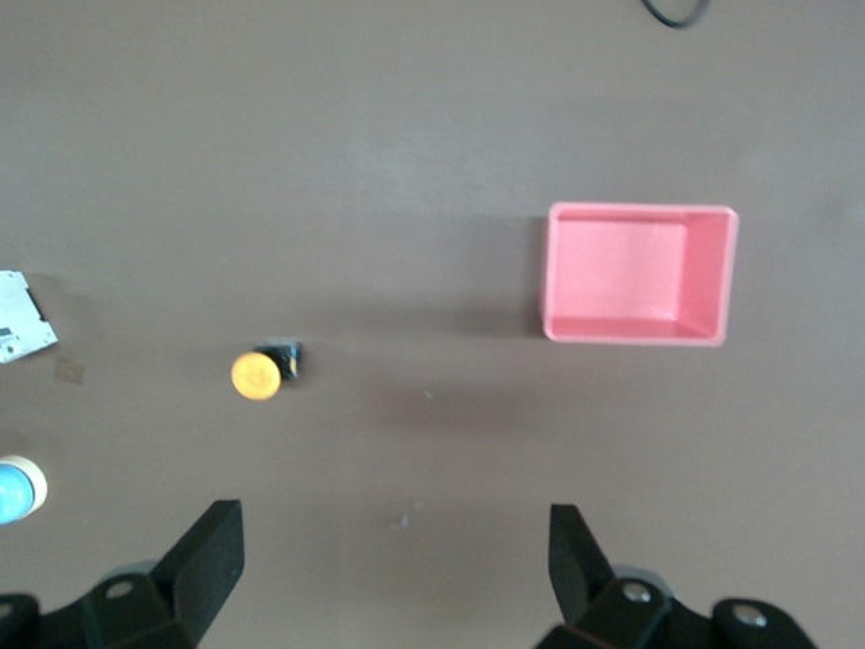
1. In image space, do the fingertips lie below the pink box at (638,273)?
Yes.
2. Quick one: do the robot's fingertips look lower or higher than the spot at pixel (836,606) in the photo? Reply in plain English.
The robot's fingertips are higher in the photo.
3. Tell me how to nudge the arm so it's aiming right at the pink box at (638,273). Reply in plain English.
To center the pink box at (638,273) on the tool axis, the gripper moves 20.1 cm to the right and 7.1 cm up.
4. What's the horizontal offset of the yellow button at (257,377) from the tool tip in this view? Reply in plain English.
With respect to the gripper tips, the lateral displacement of the yellow button at (257,377) is 13.2 cm to the left.
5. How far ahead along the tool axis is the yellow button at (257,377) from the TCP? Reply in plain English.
The axial distance from the jaws to the yellow button at (257,377) is 26.4 cm.
